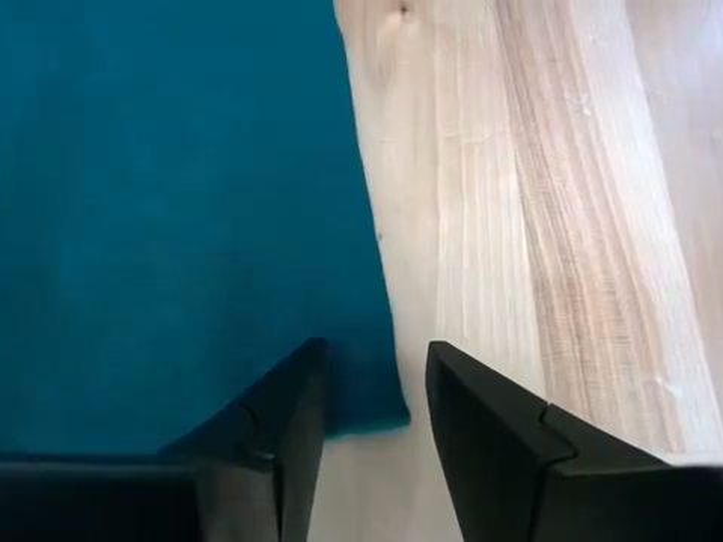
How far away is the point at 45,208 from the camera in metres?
0.115

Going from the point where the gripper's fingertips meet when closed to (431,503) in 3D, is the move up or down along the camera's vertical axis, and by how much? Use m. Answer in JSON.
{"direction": "down", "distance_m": 0.031}

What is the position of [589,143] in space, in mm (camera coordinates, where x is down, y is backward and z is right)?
(-37, -147, 67)

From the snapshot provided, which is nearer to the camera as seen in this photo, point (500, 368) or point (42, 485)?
point (42, 485)

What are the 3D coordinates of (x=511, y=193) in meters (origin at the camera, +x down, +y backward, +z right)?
(-0.021, -0.137, 0.041)

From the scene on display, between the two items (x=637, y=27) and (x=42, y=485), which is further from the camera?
(x=637, y=27)

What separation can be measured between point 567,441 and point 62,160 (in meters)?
0.125

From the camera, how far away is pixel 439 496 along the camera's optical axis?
108 mm

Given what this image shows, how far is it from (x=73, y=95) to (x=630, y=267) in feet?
0.509

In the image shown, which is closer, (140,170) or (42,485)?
(42,485)

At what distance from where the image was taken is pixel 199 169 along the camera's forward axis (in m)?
0.121

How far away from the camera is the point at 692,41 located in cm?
16.8

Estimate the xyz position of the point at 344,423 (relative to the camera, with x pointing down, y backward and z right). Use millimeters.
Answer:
(34, -108, -4)

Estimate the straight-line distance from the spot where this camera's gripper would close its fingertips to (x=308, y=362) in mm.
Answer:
23

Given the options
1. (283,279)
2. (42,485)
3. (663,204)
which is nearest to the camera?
(42,485)

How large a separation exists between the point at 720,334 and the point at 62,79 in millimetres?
188

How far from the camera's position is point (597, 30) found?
16.1 centimetres

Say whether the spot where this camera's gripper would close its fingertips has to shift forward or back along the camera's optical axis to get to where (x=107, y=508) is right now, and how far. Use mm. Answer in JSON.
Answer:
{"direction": "back", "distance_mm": 75}

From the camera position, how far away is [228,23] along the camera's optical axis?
132 mm

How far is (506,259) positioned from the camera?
13.0cm

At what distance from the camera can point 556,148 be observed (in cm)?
14.4

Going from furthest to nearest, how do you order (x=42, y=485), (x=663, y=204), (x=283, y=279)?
(x=663, y=204) > (x=283, y=279) > (x=42, y=485)

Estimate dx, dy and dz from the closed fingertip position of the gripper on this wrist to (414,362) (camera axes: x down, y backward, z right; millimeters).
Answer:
(1, -6, 10)

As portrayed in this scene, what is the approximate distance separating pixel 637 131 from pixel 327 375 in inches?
4.79

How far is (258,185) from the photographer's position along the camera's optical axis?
0.122 m

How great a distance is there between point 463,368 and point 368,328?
3.1cm
